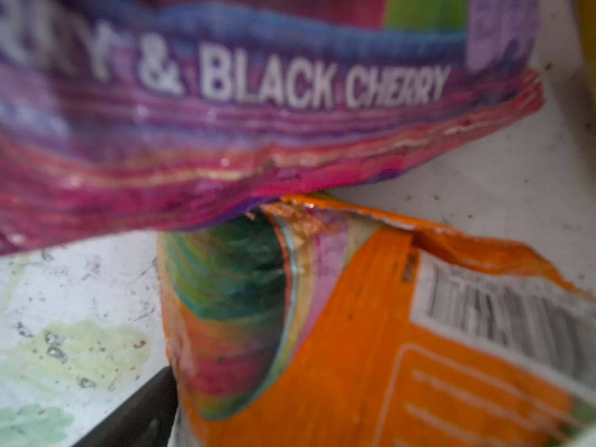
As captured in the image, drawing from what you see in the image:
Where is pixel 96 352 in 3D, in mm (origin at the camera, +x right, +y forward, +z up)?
(-77, 95, -46)

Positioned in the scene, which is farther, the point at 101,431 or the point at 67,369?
the point at 67,369

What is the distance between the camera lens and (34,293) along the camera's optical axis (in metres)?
0.092

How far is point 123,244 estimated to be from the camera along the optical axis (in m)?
0.089

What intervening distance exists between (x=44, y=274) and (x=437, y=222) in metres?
0.141

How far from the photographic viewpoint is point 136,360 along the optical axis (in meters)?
0.095

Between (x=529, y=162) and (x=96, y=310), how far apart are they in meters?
0.160

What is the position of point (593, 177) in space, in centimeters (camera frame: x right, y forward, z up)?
(10.1, 8.4, 1.5)

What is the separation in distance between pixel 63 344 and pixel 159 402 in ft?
0.159

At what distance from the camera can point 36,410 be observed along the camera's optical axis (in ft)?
0.323

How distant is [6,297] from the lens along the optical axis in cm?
9.2

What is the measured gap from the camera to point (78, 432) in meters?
0.100

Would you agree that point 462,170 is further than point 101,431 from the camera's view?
Yes

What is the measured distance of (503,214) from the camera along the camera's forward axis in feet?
0.283

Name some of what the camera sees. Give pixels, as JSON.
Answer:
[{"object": "orange packet", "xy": [397, 349]}]

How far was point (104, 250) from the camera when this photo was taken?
0.089m

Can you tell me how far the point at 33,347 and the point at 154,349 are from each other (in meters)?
0.046

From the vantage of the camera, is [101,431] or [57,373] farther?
[57,373]
